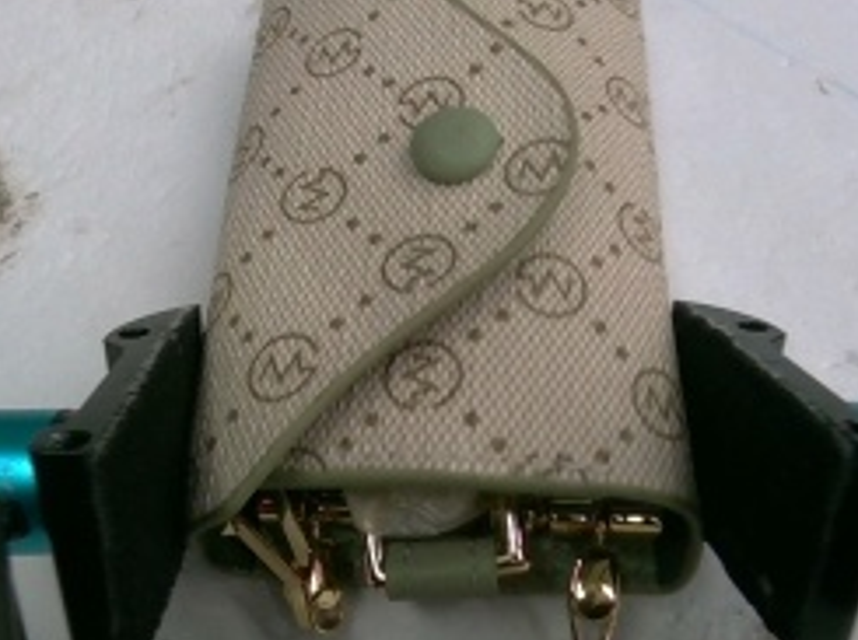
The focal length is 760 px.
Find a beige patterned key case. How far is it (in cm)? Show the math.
Location: (439, 351)
Edge pixels: (215, 286), (663, 286)
Apparent size = 663 - 215 = 448 px
Physical size ≈ 5.2 cm
Distance from the camera = focal length × physical size / apparent size = 760 × 5.2 / 448 = 8.8 cm
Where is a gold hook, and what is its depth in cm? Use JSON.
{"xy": [593, 603], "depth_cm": 8.4}
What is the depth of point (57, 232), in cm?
12.9
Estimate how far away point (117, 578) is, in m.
0.070
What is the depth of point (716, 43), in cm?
14.1
